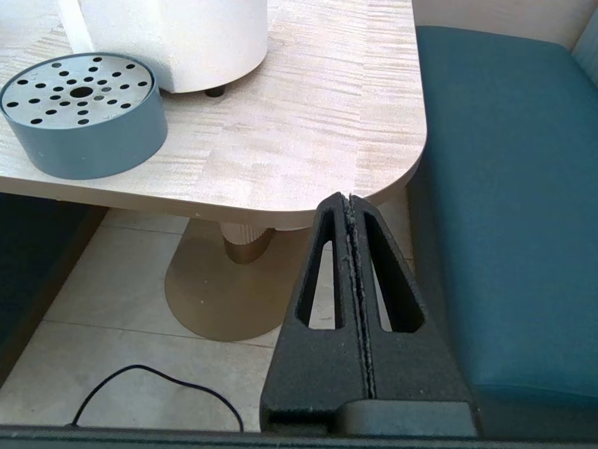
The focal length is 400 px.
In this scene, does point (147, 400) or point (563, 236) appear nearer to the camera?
point (563, 236)

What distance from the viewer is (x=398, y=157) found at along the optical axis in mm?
374

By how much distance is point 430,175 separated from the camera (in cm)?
85.4

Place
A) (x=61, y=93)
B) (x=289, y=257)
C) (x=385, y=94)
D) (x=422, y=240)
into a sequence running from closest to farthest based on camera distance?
(x=61, y=93) < (x=385, y=94) < (x=422, y=240) < (x=289, y=257)

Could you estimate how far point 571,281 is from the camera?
654 mm

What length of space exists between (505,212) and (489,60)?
627mm

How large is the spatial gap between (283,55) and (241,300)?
703 millimetres

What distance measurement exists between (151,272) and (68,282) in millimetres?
215

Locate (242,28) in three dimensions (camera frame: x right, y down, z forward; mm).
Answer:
(-56, -193, 400)

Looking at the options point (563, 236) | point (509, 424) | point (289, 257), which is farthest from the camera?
point (289, 257)

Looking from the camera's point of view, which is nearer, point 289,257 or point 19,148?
point 19,148

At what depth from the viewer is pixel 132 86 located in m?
0.348

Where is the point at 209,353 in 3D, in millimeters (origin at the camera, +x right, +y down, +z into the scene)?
(-212, 310, 974)

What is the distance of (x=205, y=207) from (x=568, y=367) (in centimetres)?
55.7

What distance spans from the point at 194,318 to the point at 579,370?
31.80 inches

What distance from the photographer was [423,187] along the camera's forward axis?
89.8 centimetres

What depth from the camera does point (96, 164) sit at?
1.087ft

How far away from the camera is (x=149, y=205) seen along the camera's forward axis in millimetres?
334

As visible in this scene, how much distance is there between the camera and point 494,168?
2.746 ft

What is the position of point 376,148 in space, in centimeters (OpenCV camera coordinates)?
(7.4, -7.2, 38.2)

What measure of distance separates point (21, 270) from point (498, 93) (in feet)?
4.001

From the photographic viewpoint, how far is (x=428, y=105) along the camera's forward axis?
3.243 ft
